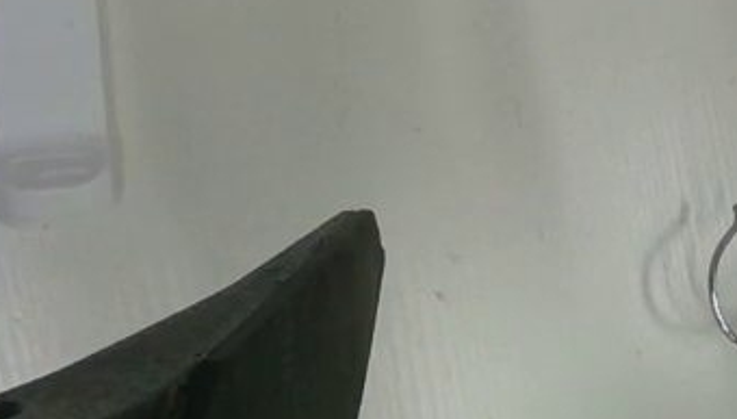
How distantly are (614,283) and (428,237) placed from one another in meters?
0.076

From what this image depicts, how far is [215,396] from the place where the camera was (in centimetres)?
9.1

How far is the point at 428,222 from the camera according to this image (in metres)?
0.331

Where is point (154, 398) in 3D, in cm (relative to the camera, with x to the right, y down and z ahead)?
(-1.7, 1.5, 8.6)

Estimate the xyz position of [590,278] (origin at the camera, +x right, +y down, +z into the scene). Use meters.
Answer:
(0.083, 0.027, 0.347)

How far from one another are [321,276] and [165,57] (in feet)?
0.671

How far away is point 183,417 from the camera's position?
0.085 m

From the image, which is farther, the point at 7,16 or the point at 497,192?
the point at 497,192

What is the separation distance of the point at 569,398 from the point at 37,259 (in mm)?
180

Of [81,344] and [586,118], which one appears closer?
[81,344]

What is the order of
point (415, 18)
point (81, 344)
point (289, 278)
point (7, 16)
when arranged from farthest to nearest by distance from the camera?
point (415, 18), point (81, 344), point (7, 16), point (289, 278)

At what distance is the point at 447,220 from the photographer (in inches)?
13.11

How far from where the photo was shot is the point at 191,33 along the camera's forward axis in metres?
0.312

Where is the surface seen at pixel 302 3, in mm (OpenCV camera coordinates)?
(-21, -69, 320)

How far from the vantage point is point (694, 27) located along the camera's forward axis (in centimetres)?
35.8

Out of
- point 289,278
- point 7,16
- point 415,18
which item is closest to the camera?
point 289,278

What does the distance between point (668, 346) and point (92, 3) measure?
0.233 meters

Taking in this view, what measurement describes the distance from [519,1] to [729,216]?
12.3cm

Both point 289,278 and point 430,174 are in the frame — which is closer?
point 289,278

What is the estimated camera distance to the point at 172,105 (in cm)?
31.1

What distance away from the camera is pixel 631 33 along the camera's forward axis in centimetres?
35.0

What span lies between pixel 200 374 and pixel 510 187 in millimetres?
256

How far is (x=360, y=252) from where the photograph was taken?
0.465 feet
